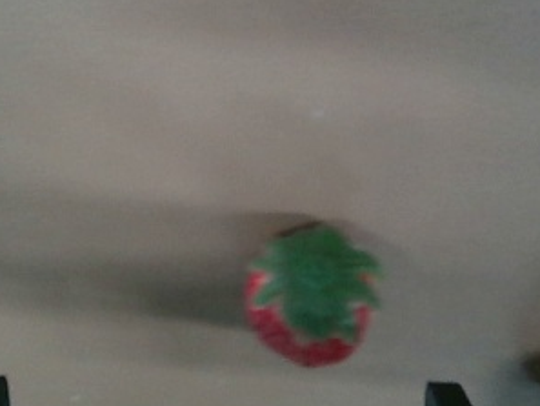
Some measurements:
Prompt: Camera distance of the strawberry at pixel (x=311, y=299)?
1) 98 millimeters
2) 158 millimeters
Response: 2) 158 millimeters

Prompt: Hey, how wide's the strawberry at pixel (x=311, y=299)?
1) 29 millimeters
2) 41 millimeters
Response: 1) 29 millimeters

